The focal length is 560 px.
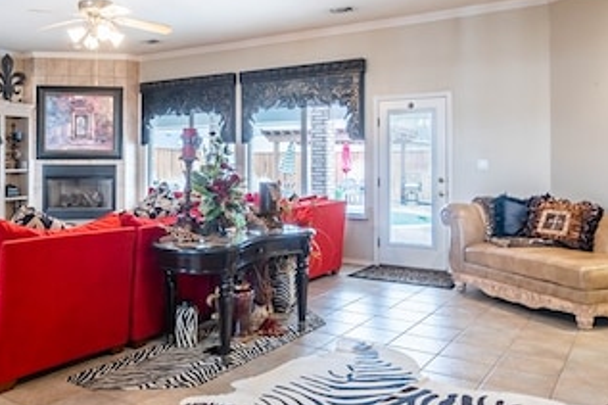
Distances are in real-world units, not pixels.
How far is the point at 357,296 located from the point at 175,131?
440 centimetres

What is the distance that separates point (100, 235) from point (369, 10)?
4397mm

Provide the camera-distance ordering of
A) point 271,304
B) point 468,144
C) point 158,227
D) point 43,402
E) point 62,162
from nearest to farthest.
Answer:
point 43,402, point 158,227, point 271,304, point 468,144, point 62,162

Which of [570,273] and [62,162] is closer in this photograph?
[570,273]

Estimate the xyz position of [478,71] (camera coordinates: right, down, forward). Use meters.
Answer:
(1.86, -1.43, 6.51)

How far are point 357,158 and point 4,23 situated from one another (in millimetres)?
4664

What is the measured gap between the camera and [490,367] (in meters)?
3.68

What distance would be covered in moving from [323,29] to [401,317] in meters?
4.00

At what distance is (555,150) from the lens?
618cm

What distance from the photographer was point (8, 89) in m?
7.59

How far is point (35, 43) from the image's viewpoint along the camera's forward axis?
24.3ft

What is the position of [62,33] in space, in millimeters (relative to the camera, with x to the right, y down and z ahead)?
(-3262, -2273, 7124)

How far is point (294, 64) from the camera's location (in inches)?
292

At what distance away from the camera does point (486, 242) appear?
565 cm

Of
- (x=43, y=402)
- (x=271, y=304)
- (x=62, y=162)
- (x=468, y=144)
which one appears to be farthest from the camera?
(x=62, y=162)

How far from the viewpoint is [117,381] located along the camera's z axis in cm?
312

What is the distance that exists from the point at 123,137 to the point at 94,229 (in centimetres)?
528

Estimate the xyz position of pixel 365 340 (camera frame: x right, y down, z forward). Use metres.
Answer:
(0.41, 0.98, 4.09)

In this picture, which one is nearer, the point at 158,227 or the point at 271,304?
the point at 158,227

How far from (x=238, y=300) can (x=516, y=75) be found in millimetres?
4131

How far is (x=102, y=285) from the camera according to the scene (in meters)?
3.32

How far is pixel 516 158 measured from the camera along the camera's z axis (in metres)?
6.37

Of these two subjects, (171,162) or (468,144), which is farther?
(171,162)
